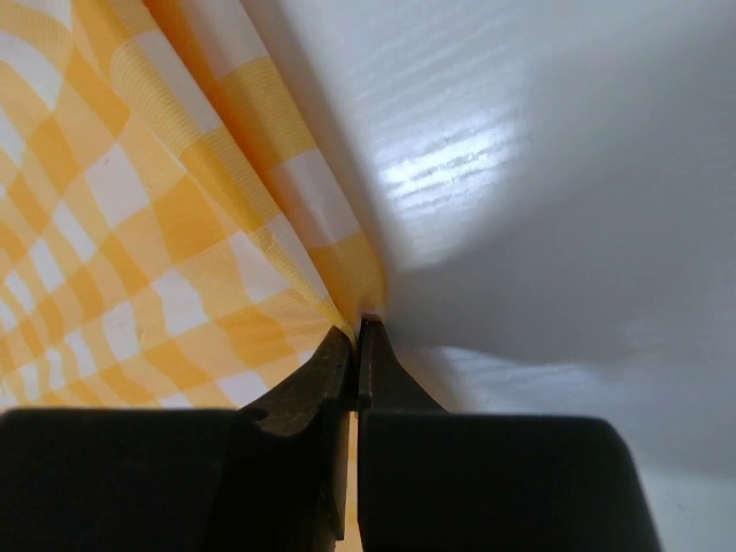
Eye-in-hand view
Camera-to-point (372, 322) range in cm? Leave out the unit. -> 14.0
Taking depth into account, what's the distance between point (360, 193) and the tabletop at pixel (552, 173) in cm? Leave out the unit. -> 5.1
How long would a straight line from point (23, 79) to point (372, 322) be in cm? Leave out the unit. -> 15.7
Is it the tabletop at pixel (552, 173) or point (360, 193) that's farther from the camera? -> point (360, 193)
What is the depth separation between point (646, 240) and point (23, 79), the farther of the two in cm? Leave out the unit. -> 6.8
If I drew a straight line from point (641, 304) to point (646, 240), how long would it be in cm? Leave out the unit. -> 1.6
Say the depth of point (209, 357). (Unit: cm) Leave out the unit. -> 17.9
